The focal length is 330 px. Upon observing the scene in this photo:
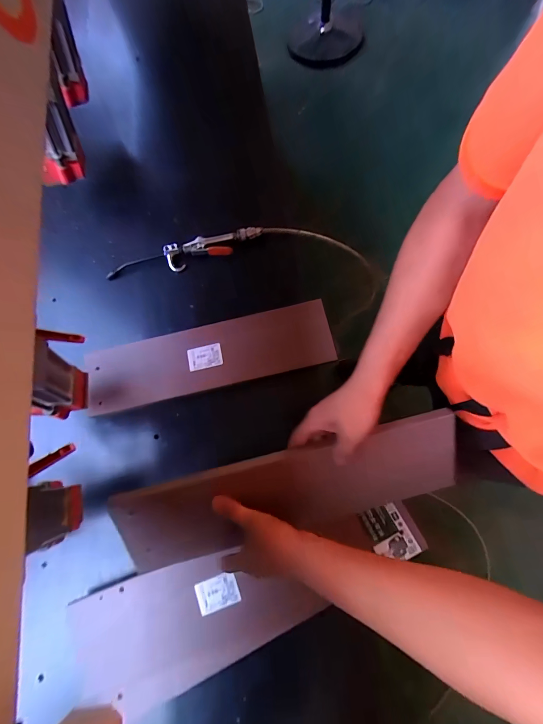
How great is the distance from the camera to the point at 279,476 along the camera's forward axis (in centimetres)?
40.9

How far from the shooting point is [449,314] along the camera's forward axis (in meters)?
0.347

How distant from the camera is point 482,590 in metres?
0.265

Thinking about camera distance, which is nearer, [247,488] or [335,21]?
[247,488]

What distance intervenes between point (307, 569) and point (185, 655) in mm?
273

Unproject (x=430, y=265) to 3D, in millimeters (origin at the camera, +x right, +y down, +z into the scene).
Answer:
(168, -102, 345)

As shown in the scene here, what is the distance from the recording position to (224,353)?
589 mm

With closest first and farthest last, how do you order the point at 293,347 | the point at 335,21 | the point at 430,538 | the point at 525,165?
1. the point at 525,165
2. the point at 293,347
3. the point at 430,538
4. the point at 335,21

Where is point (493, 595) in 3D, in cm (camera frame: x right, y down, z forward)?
(17.7, 18.6, 26.0)

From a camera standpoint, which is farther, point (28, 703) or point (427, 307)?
point (28, 703)

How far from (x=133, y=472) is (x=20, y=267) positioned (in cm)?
42.0

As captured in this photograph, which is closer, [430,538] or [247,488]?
[247,488]

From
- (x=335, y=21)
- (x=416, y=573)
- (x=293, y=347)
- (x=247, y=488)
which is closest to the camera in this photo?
(x=416, y=573)

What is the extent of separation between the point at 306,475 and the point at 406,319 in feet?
0.736

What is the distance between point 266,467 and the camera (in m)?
0.404

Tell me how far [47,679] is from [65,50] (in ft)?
3.607

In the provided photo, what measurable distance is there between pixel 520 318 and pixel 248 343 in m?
0.418

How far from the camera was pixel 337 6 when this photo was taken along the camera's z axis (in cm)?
197.3

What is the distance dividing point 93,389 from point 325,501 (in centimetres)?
43.7

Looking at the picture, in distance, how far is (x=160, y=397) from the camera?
22.49 inches

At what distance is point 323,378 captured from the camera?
66.8cm

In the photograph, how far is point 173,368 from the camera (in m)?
0.588

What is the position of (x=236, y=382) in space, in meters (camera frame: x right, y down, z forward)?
(-0.061, 0.036, 0.572)
